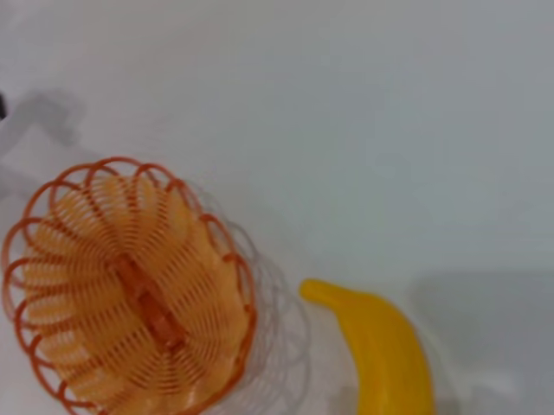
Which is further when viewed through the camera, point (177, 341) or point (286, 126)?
point (286, 126)

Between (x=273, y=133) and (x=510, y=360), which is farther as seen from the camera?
(x=273, y=133)

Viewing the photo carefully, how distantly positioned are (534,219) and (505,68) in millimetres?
121

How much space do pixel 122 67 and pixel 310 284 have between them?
0.876 ft

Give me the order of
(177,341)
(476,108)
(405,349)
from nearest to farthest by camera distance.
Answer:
1. (405,349)
2. (177,341)
3. (476,108)

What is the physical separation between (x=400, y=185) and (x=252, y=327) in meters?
0.132

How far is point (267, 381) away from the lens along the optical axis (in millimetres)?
296

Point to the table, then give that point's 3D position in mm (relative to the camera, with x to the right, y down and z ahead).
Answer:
[345, 103], at (47, -78, 387)

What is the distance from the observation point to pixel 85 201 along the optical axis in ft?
1.144

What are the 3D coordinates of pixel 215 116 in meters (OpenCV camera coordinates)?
(-0.052, -0.071, 0.404)

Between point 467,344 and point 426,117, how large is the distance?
0.525ft

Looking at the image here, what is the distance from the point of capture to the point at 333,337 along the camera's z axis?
0.987ft

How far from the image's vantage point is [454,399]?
0.893ft

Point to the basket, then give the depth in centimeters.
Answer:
(130, 286), 33.3 centimeters

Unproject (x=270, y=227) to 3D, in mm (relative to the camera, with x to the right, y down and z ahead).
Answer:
(-8, 13, 346)

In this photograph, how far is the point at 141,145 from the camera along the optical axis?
402 millimetres

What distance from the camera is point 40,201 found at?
387 millimetres

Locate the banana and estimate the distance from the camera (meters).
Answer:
[385,354], 0.254 meters

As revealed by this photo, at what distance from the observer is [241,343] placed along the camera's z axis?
0.981 ft

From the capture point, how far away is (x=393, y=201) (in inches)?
13.32
